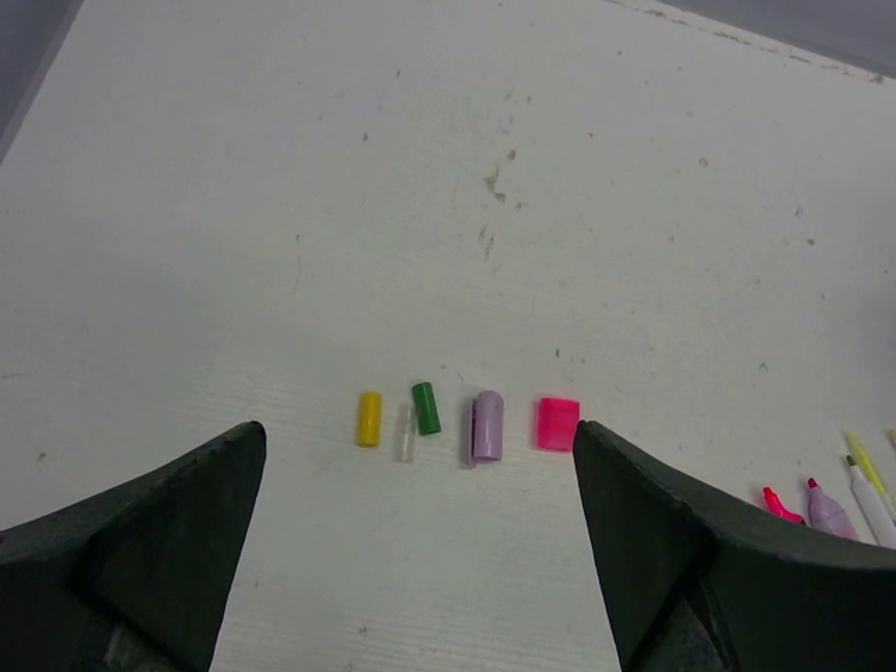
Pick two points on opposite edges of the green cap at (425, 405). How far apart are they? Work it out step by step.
Actual size ≈ 3.0 cm
Endpoints: (421, 384), (431, 433)
Size in the image = sqrt((431 - 421)^2 + (433 - 384)^2) = 50 px
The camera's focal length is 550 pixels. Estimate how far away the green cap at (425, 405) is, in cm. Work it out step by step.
Depth = focal length * actual size / size in the image = 550 * 3.0 / 50 = 33.0 cm
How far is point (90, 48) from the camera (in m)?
0.355
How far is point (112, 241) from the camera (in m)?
0.322
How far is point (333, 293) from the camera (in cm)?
34.1
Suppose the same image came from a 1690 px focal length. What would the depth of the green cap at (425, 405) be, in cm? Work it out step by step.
Depth = focal length * actual size / size in the image = 1690 * 3.0 / 50 = 101.4 cm
